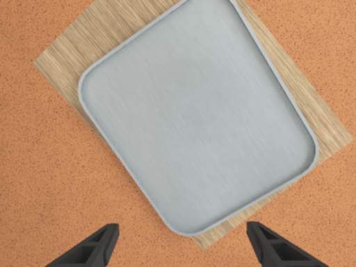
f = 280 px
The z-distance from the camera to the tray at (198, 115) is 418 mm.
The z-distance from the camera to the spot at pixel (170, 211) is 449 mm.
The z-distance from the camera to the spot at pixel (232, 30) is 394 mm.
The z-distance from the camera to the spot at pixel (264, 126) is 416 mm.
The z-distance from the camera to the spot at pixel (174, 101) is 417 mm.
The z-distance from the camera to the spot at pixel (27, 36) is 413 mm.
